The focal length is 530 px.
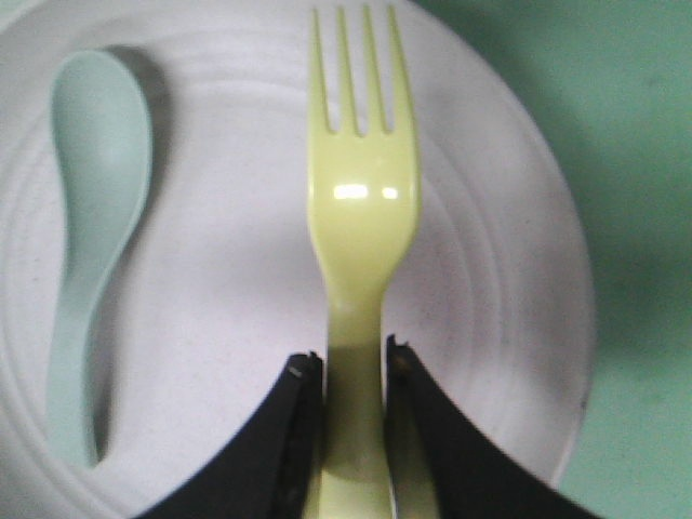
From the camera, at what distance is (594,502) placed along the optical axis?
18.7 centimetres

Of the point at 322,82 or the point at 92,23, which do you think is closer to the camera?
the point at 322,82

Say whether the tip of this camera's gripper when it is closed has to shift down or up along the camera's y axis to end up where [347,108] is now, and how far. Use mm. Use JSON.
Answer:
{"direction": "up", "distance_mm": 65}

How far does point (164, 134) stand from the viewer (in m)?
0.191

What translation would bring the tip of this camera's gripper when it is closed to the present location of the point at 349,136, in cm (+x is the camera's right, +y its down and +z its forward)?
(-0.1, -5.8, 1.2)

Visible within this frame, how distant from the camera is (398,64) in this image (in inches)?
5.05

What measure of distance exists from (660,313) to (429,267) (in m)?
0.077

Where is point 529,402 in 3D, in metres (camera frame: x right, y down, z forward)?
(0.060, 0.050, 0.172)

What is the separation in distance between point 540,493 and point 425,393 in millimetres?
30

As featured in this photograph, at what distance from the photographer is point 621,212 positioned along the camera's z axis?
0.176 meters

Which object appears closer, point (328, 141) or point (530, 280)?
point (328, 141)

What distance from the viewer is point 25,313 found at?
204mm

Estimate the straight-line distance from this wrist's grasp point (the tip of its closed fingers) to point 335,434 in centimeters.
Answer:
1.1

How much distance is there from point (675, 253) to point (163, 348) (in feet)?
0.592

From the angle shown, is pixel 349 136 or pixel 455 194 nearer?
pixel 349 136

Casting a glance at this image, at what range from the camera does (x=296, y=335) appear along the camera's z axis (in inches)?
7.58

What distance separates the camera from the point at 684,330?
17.7 cm

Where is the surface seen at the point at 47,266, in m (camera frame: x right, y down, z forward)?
(-0.111, 0.007, 0.202)

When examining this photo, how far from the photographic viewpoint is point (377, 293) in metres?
0.120

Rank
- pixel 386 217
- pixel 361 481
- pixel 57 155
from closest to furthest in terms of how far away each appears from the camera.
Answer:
pixel 361 481
pixel 386 217
pixel 57 155

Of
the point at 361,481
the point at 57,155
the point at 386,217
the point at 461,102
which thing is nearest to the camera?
the point at 361,481

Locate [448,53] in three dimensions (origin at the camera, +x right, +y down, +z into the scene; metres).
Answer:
(0.034, -0.062, 0.171)

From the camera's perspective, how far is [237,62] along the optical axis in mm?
184

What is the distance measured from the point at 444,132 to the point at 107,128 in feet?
0.391

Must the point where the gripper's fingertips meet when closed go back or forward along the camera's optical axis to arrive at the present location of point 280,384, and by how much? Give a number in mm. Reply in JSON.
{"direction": "back", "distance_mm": 19}

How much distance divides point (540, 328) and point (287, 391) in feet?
0.358

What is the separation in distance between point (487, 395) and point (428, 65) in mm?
113
